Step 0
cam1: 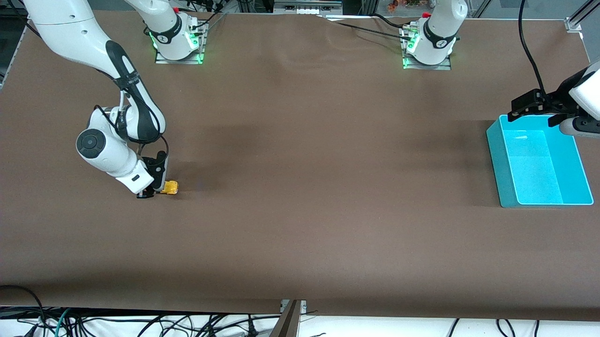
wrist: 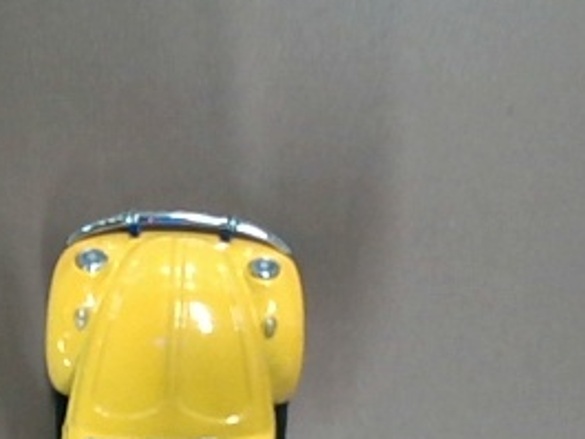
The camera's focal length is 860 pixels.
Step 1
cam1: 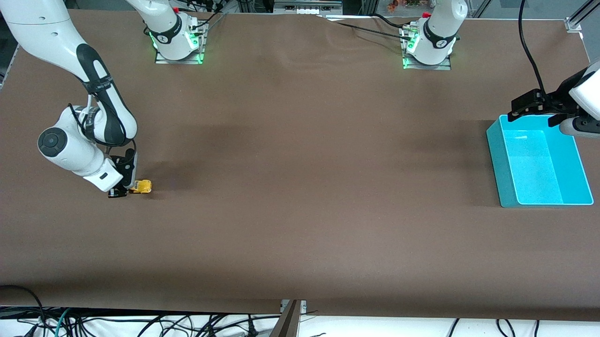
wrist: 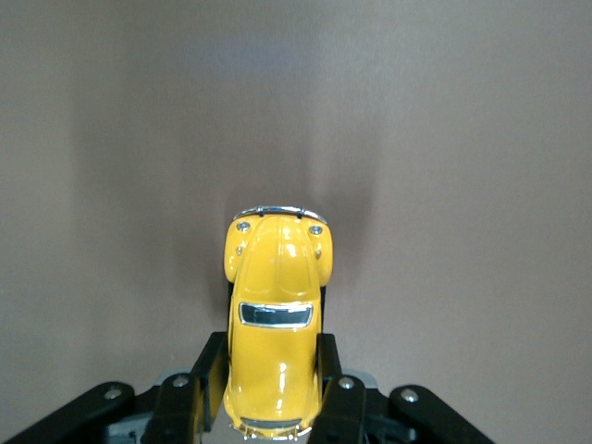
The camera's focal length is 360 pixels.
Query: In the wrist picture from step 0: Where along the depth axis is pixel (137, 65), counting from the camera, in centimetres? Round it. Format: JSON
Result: {"answer_cm": 16}
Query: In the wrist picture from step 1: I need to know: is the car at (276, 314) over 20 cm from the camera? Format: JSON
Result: {"answer": false}
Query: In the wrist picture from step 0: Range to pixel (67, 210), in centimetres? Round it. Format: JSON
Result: {"answer_cm": 16}
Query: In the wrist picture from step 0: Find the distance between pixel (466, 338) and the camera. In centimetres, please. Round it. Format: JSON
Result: {"answer_cm": 17}
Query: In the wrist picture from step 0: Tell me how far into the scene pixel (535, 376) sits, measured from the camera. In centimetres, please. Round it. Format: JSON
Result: {"answer_cm": 18}
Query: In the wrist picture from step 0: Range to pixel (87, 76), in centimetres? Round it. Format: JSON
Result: {"answer_cm": 16}
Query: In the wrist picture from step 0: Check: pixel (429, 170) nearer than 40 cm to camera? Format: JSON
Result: {"answer": true}
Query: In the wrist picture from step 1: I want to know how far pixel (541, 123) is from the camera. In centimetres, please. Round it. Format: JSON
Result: {"answer_cm": 17}
